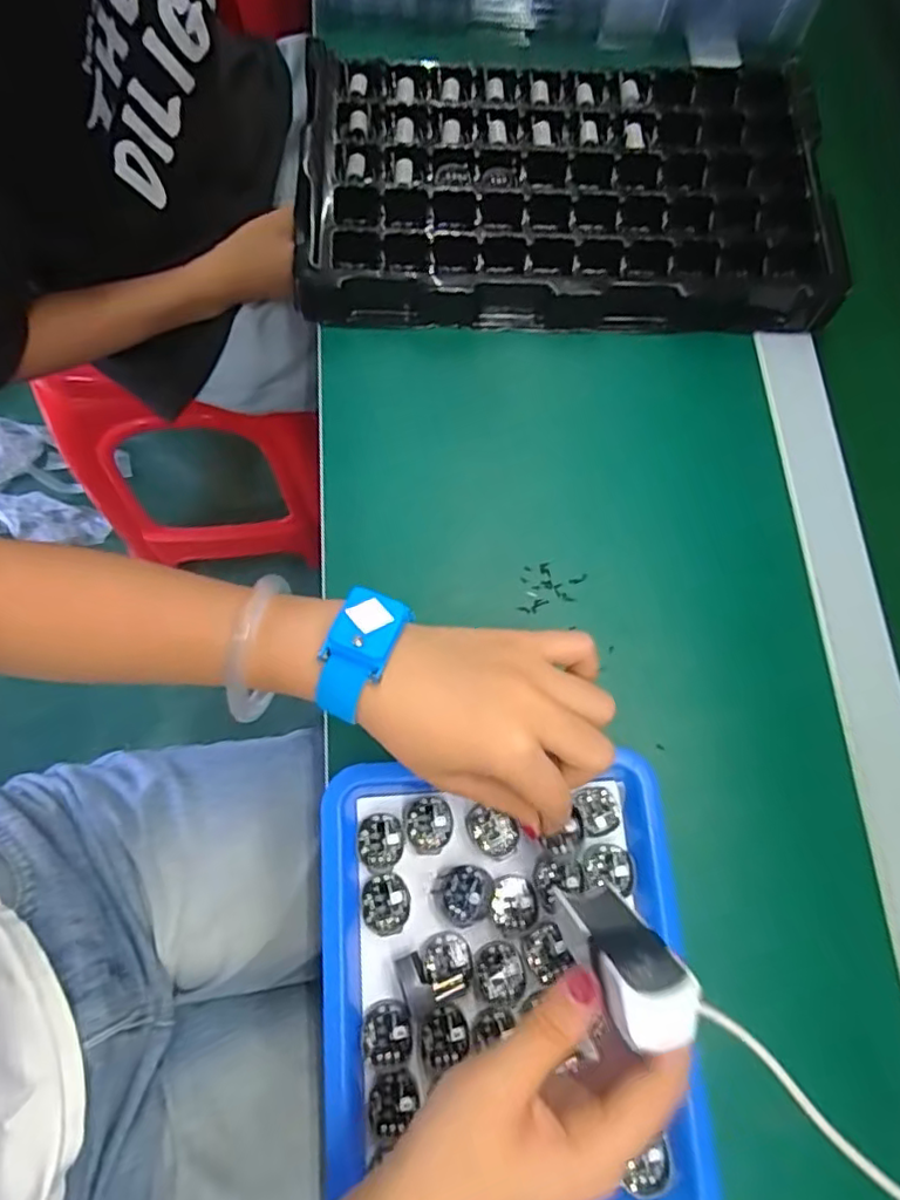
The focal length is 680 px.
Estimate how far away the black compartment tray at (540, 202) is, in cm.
47.5
